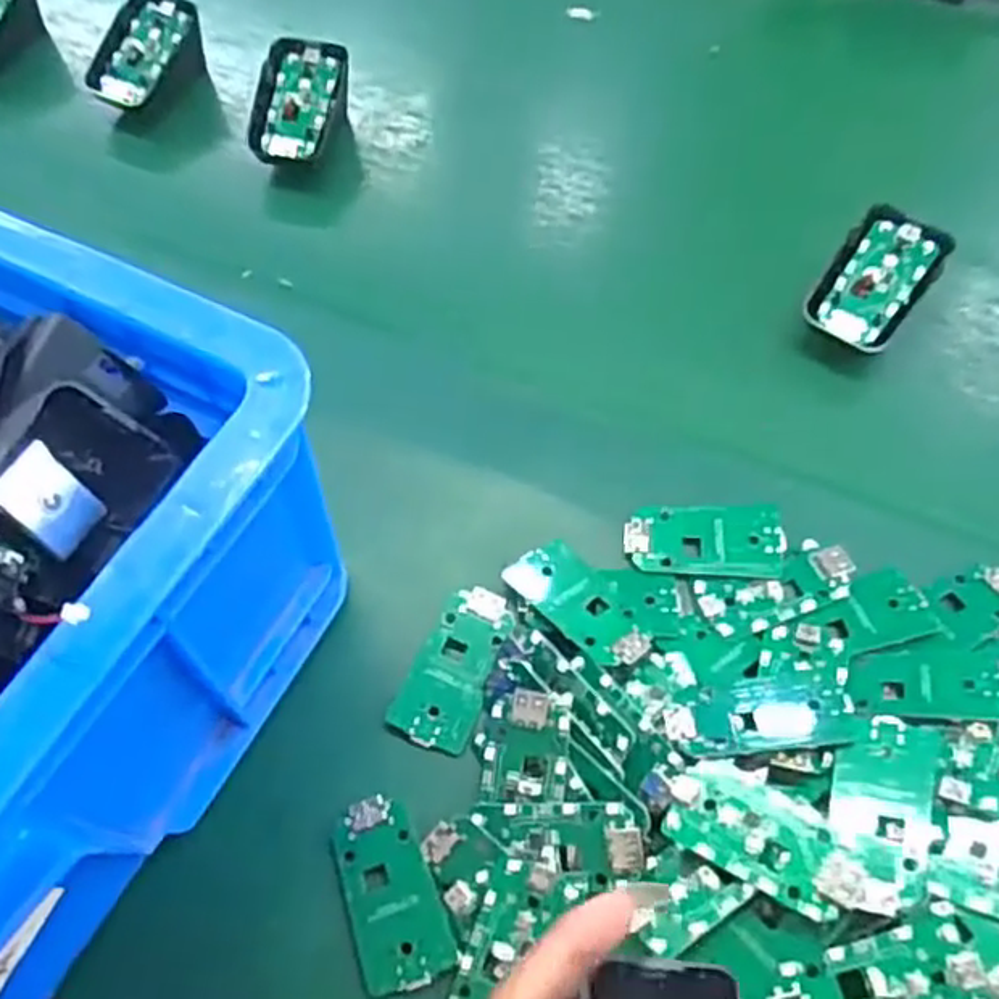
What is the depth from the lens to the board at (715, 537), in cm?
39.6
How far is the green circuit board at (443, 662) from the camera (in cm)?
38.1
